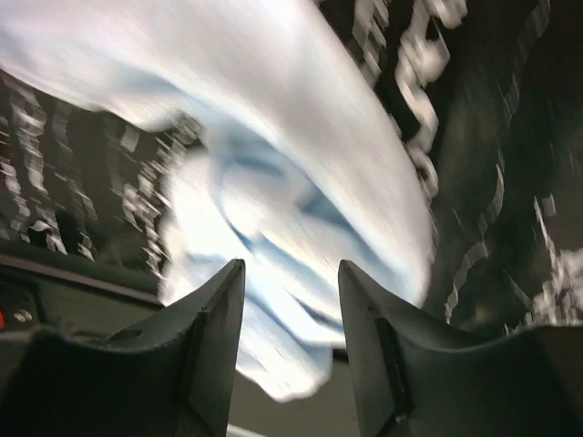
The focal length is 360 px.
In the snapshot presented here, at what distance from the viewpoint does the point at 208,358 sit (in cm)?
8.6

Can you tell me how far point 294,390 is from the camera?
0.309m

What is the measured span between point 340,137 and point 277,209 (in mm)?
64

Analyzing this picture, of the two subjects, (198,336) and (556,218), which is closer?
(198,336)

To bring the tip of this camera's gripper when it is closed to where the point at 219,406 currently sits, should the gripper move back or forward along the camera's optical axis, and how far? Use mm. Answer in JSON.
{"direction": "back", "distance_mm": 49}

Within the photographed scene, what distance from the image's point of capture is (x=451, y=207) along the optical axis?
241mm

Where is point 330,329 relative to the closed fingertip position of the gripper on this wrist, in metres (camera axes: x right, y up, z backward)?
(0.029, -0.064, -0.130)

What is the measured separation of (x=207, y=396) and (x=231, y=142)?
0.203 metres

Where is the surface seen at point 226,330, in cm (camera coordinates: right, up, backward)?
(-2.1, -3.3, -10.9)

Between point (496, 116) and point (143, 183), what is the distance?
0.271 metres

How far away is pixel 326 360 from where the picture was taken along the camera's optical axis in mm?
305

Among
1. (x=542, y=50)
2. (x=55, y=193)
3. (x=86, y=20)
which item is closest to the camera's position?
(x=542, y=50)

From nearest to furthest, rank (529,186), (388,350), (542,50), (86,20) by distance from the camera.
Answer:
(388,350) < (542,50) < (529,186) < (86,20)

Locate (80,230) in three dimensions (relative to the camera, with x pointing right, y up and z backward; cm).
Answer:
(-20.9, -0.8, -34.4)

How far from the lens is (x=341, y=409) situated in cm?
32.5

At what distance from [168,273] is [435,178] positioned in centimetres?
24.1

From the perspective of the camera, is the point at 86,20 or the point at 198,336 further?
the point at 86,20

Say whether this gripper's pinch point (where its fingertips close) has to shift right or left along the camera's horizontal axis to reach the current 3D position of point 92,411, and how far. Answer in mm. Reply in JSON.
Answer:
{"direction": "left", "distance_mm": 24}

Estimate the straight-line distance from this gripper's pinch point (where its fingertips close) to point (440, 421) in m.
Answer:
0.097

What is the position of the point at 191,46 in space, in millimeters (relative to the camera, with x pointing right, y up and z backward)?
(-71, 120, -242)

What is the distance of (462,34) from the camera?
0.208m

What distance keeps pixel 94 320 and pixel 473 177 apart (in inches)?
15.35

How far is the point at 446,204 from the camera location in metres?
0.242

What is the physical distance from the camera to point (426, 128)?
23.0 centimetres

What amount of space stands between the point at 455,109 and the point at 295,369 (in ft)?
0.754

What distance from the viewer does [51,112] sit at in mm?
308

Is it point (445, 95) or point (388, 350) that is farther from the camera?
point (445, 95)
